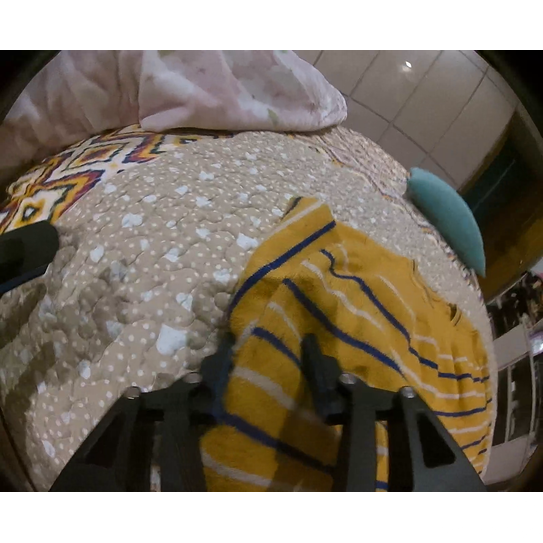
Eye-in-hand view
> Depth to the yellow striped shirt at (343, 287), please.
Approximately 13.7 cm
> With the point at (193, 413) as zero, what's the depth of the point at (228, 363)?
Approximately 2.8 cm
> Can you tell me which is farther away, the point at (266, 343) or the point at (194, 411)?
The point at (266, 343)
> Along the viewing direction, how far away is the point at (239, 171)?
Approximately 21.9 cm
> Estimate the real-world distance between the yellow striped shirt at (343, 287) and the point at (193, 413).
Approximately 11.7 cm
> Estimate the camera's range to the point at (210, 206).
Approximately 17.3 cm
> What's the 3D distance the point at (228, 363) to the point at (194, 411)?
Approximately 3.0 cm
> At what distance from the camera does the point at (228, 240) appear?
Approximately 15.9 cm
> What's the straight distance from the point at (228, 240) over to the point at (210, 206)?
Approximately 4.3 cm
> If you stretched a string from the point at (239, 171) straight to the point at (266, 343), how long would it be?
Approximately 20.3 cm
